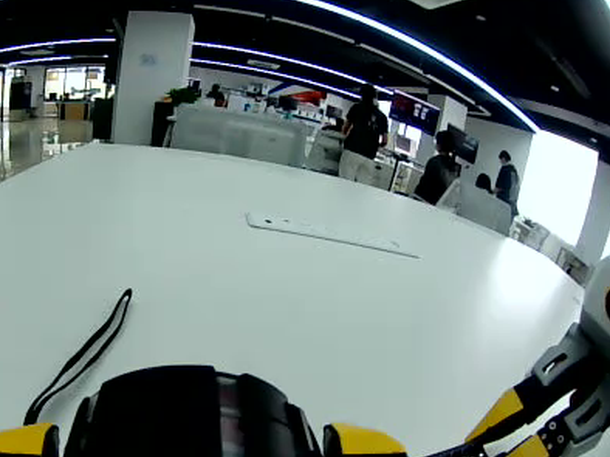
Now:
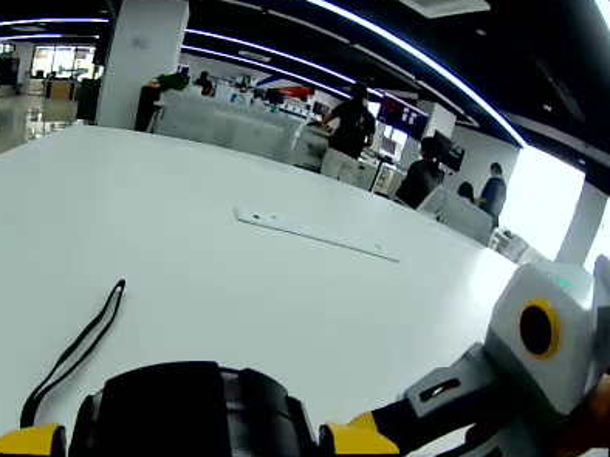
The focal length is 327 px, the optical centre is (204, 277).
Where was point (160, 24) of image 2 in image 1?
[167, 39]
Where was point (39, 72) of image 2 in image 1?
[52, 94]
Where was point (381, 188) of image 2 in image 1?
[400, 187]
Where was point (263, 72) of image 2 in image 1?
[273, 79]
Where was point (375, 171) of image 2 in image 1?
[392, 170]
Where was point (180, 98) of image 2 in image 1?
[192, 111]
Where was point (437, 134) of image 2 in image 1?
[450, 127]
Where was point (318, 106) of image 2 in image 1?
[331, 109]
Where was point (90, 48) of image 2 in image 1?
[100, 68]
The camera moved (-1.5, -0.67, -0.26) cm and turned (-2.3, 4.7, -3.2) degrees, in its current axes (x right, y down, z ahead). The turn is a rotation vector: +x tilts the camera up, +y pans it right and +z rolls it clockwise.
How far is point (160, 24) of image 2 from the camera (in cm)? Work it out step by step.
Same point in image 1: (167, 39)
Lens distortion: too large to triangulate
Depth ~ 392.6 cm
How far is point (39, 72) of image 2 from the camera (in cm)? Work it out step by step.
Same point in image 1: (52, 94)
Lens distortion: too large to triangulate
Depth ~ 460.8 cm
